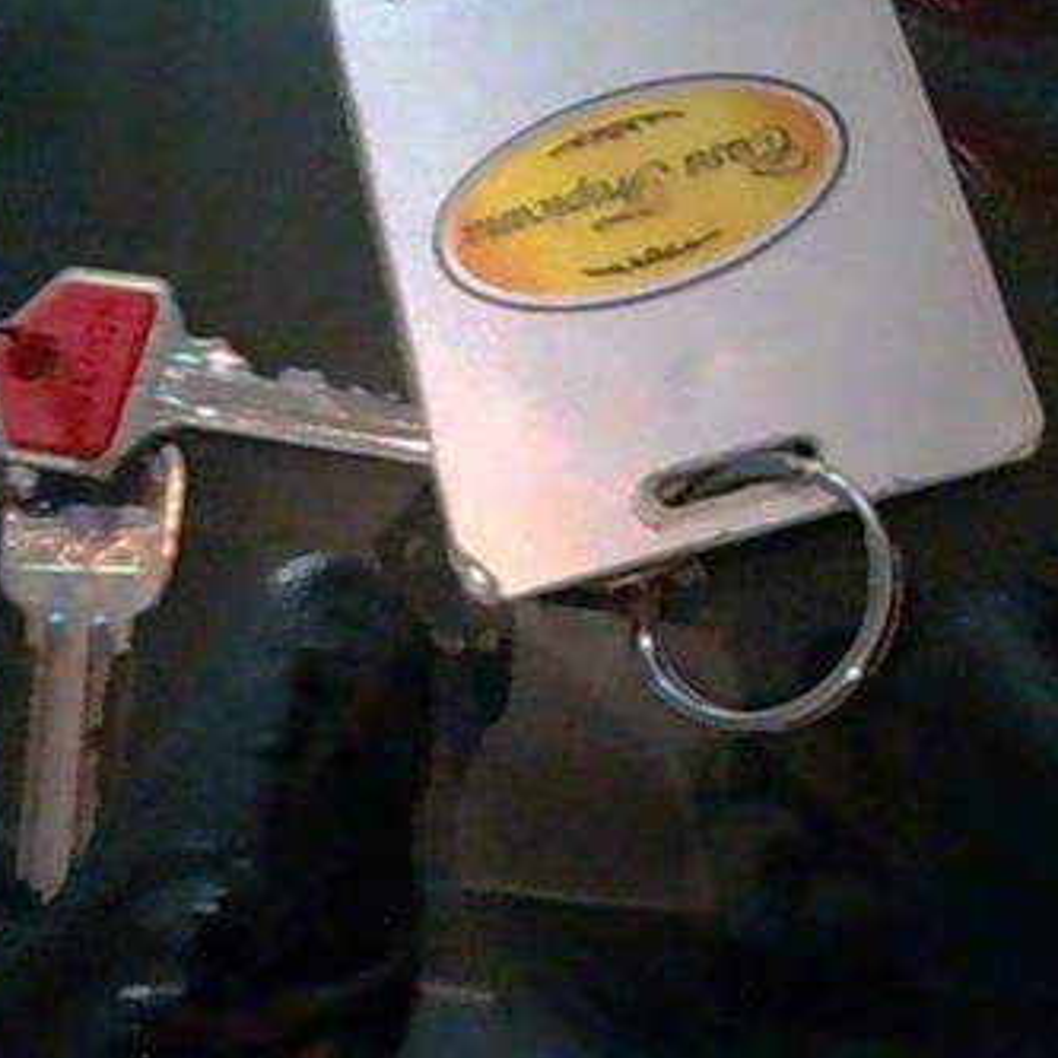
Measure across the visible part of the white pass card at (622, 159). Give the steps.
Real span ≈ 5.0 cm
Edges: (380, 229), (914, 75)
Span in pixels = √((914 − 380)² + (229 − 75)²) = 556 px
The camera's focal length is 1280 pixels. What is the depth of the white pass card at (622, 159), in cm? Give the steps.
Distance = focal length × real span / span in pixels = 1280 × 5.0 / 556 = 11.5 cm
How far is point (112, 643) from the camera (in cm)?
12.5
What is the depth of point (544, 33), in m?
0.119
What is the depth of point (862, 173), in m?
0.109
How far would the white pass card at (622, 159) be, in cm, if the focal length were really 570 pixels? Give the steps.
Distance = focal length × real span / span in pixels = 570 × 5.0 / 556 = 5.1 cm
